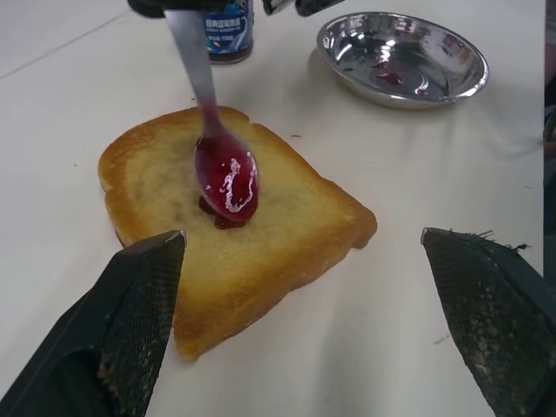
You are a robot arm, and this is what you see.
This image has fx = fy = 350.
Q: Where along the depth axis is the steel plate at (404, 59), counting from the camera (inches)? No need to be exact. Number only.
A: 12
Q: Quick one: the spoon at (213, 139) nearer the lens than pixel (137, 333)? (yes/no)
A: no
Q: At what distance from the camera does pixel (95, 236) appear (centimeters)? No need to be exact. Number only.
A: 19
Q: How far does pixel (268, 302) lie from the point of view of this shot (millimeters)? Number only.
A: 155
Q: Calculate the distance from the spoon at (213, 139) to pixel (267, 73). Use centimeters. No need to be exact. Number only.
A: 16
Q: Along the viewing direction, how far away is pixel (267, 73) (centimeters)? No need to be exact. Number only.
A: 29
